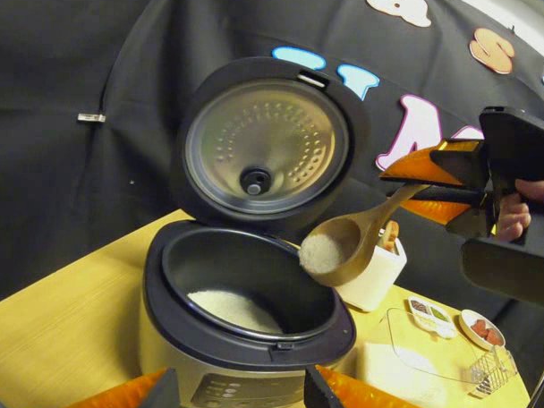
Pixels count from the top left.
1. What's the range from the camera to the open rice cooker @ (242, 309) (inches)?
15.3 in
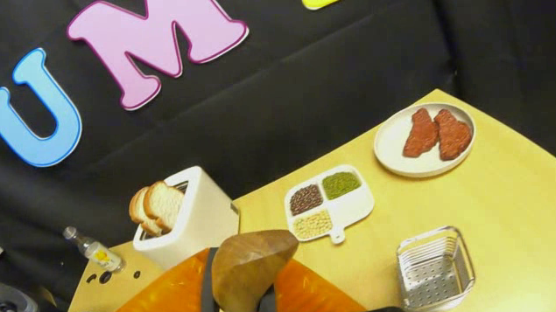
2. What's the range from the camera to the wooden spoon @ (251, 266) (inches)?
3.6 in
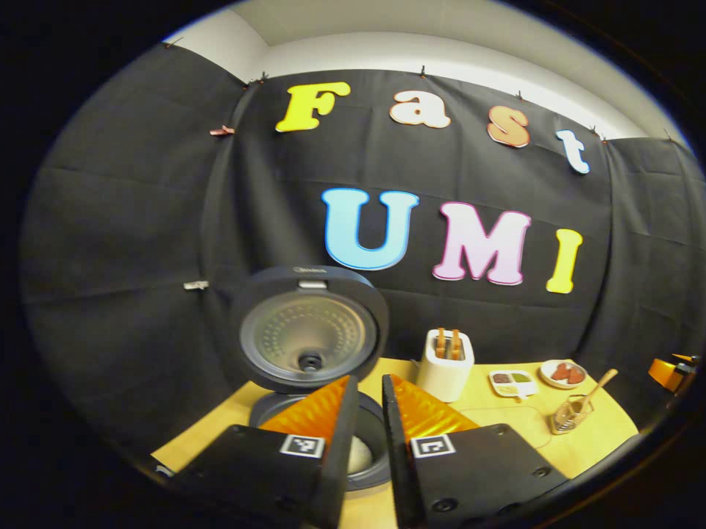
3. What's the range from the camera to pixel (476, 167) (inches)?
27.6 in
